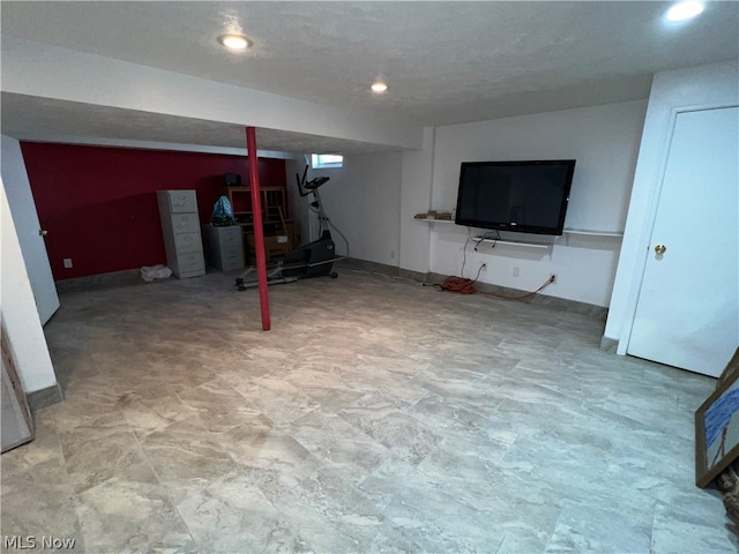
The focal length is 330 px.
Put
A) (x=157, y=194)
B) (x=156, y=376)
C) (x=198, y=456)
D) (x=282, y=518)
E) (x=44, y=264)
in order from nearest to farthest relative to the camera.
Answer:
(x=282, y=518)
(x=198, y=456)
(x=156, y=376)
(x=44, y=264)
(x=157, y=194)

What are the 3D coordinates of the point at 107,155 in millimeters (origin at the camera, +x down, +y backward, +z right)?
(-1758, -4742, -3775)

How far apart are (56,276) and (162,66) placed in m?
3.95

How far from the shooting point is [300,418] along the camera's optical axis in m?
2.01

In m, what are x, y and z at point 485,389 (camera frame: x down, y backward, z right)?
(0.79, -2.30, 0.81)

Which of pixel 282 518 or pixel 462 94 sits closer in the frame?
pixel 282 518

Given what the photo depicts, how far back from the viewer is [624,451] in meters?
1.75

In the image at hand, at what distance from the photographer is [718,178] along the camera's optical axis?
224 cm

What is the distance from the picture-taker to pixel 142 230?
5.23 m

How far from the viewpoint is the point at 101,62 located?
6.88ft

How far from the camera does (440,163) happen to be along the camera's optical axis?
4.64m

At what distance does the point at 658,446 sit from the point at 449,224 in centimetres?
336

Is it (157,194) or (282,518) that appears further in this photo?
(157,194)

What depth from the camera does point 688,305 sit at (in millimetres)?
2443

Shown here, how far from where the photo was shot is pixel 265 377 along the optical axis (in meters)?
2.44

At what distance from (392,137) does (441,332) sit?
2512 mm

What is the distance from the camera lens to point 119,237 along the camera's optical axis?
5.02m

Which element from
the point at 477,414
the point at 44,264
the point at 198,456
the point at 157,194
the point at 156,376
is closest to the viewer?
the point at 198,456

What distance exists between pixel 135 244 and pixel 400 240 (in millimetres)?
4197

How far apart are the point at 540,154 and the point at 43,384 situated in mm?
4836

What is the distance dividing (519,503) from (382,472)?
62 cm

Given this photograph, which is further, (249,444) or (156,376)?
(156,376)

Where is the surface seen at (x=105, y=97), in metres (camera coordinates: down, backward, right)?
(-1.17, -2.14, -1.72)
